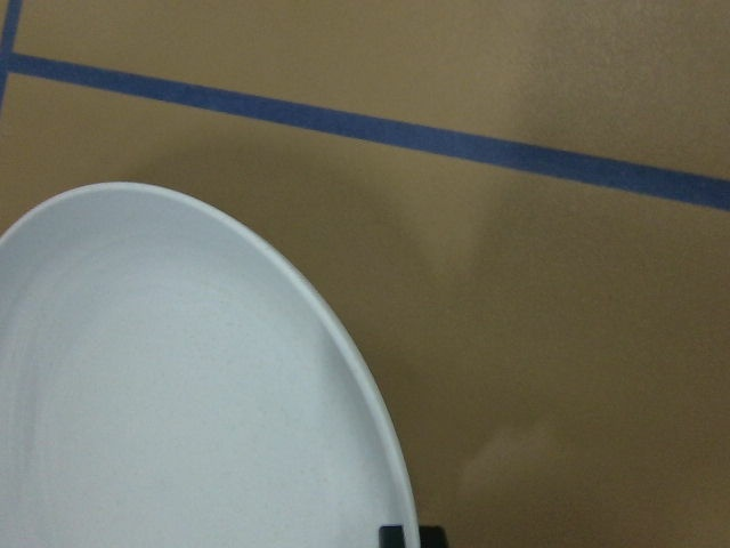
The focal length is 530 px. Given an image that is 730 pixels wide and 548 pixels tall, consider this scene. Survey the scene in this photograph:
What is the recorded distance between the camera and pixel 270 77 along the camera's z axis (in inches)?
8.87

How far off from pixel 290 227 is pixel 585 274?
0.383 ft

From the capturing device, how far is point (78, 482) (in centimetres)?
21.3

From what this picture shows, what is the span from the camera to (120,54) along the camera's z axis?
24.9 centimetres

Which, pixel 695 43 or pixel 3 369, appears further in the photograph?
pixel 3 369

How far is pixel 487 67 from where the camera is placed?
199 millimetres

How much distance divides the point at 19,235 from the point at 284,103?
0.377 feet

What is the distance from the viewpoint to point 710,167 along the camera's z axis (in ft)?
0.584

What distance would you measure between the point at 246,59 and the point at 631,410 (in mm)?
206

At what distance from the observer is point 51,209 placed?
0.190 m

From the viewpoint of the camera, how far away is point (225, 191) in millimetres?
231

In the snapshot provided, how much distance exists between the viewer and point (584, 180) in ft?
0.621

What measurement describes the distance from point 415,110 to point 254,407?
128 mm

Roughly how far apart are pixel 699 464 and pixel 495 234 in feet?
0.342

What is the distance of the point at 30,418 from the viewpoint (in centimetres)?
22.1

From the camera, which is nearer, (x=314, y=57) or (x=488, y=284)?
(x=488, y=284)

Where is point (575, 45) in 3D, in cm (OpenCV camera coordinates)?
(7.6, -8.2, 19.1)

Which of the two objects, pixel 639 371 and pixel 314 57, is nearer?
pixel 639 371

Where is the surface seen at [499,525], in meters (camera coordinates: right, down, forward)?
(0.049, 0.094, 0.196)

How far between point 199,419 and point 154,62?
163mm

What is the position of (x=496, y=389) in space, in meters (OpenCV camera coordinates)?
(0.048, 0.044, 0.196)
